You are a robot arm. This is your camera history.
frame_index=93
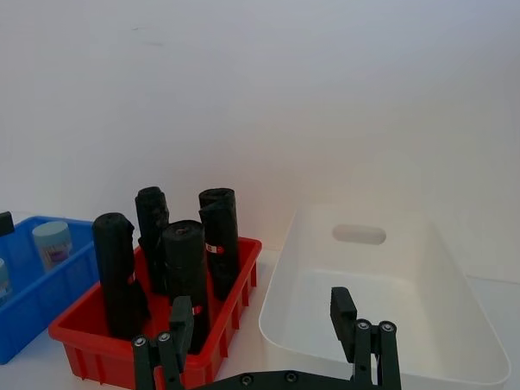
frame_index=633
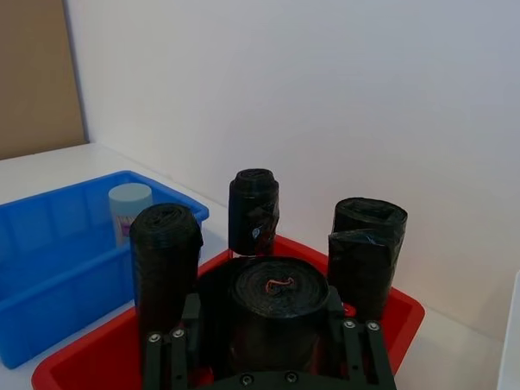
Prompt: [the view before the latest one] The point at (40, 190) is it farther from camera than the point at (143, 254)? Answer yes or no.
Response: yes

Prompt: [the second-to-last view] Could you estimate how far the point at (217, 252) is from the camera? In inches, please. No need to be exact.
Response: about 18 inches

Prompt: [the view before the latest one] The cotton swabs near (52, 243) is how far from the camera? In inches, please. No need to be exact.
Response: about 20 inches

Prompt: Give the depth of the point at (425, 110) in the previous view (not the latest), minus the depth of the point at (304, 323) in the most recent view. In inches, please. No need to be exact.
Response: 13 inches

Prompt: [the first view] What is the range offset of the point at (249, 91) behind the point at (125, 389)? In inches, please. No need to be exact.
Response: about 7 inches

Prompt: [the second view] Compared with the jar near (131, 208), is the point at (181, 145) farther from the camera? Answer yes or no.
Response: yes

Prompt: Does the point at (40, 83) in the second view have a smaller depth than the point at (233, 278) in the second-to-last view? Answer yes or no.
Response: no

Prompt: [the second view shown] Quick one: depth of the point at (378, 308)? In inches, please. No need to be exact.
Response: about 10 inches

